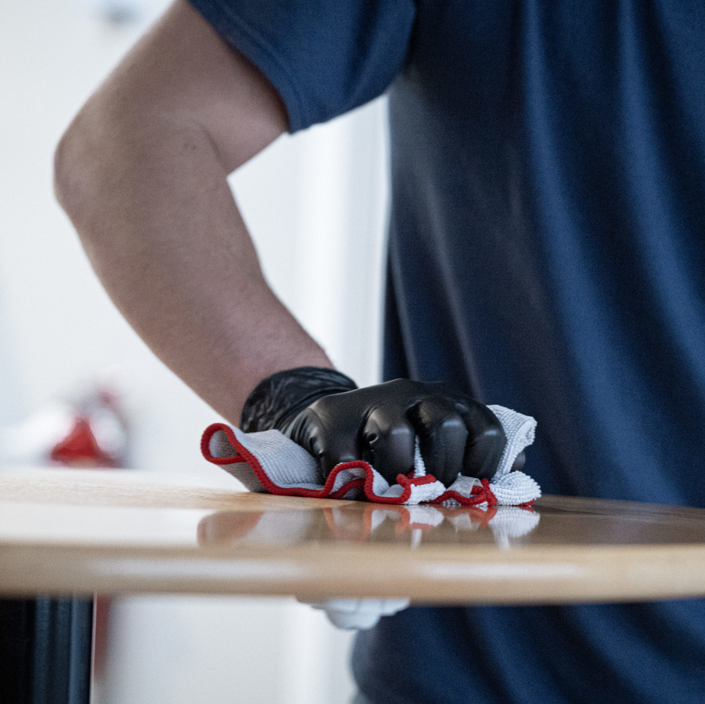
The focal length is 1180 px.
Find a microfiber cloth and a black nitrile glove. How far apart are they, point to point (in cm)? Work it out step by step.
Microfiber cloth: at (359, 476), depth ≈ 64.6 cm
Black nitrile glove: at (378, 424), depth ≈ 64.2 cm
Difference in the image plane ≈ 3.0 cm
Depth difference = 64.6 - 64.2 = 0.4 cm
Total distance = √(difference in the image plane² + depth difference²) = √(3.0² + 0.4²) = 3.0 cm
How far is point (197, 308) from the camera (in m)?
0.88
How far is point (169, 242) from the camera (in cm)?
89.2
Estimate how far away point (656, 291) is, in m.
0.96
